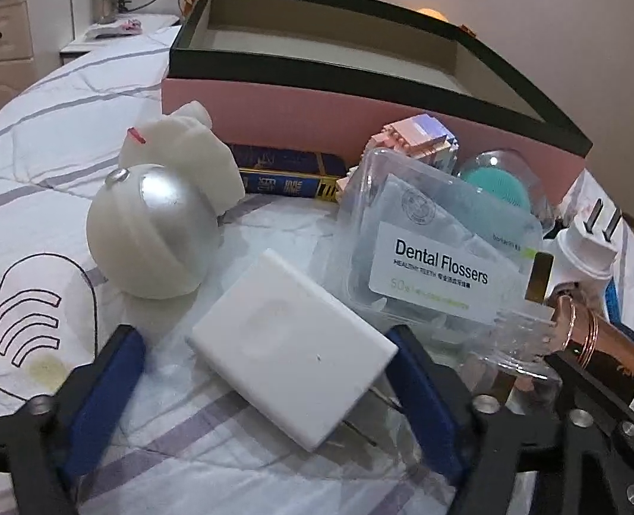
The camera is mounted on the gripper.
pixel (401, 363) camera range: 4.0 in
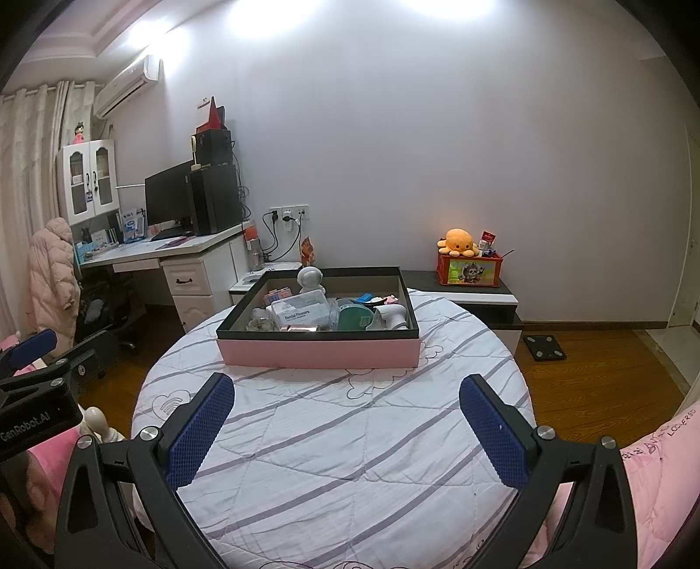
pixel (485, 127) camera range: 42.8 in
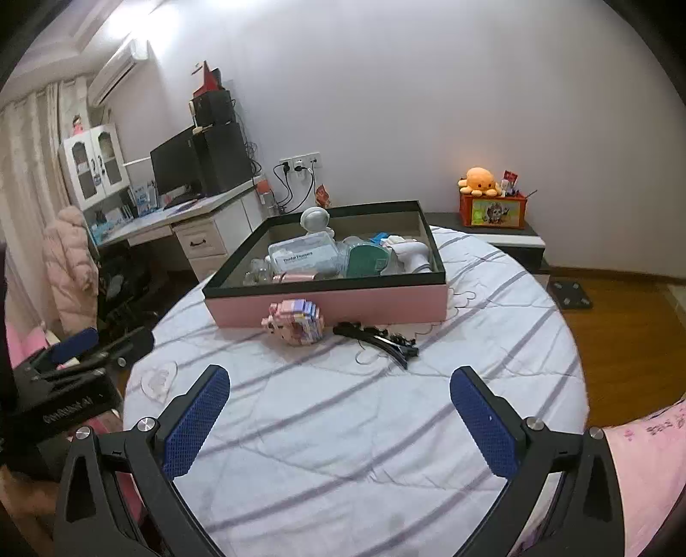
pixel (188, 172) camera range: 52.8 in
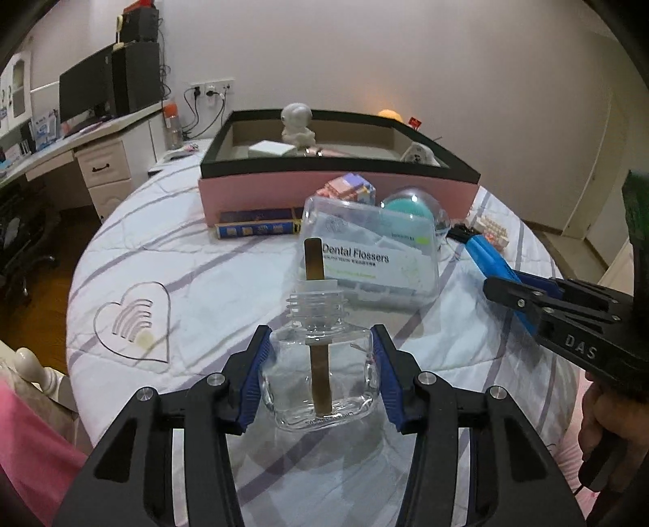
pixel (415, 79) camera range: 40.8 in
